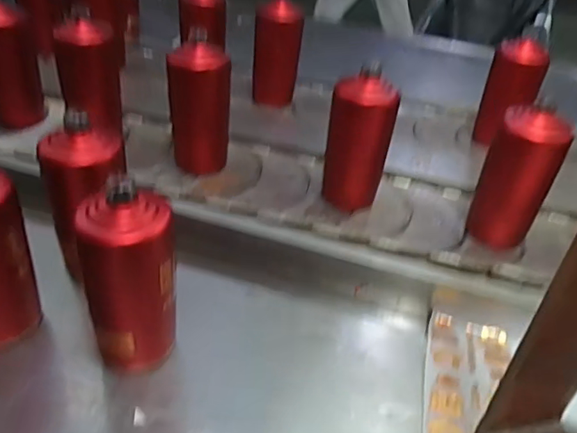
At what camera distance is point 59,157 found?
51.6 cm

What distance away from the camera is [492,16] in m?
1.472

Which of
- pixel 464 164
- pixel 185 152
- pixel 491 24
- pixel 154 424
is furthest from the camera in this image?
pixel 491 24

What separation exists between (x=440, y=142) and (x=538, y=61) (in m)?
0.192

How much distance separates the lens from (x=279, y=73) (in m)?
0.918

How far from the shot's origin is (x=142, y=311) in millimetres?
461

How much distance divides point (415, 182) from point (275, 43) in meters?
0.338

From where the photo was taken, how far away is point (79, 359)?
56.9 cm

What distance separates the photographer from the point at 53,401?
1.730 ft

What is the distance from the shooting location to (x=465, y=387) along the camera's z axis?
523 millimetres

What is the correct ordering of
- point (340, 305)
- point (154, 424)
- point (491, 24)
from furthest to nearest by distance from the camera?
point (491, 24), point (340, 305), point (154, 424)

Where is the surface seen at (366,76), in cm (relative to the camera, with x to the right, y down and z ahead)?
(9.6, -17.2, 63.2)

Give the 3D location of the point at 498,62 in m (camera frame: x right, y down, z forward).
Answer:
(0.343, -0.251, 0.840)

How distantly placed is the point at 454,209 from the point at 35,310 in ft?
1.792

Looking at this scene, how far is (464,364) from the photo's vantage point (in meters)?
0.551

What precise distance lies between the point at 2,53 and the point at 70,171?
1.210 feet

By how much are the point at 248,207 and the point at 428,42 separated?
89.0 centimetres

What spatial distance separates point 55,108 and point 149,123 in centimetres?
16.7

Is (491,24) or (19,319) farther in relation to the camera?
(491,24)

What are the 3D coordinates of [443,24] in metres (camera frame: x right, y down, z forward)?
(0.460, -0.568, 1.526)

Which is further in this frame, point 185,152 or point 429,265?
point 185,152

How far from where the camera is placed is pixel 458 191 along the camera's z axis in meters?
0.769

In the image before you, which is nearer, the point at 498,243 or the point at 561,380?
the point at 561,380
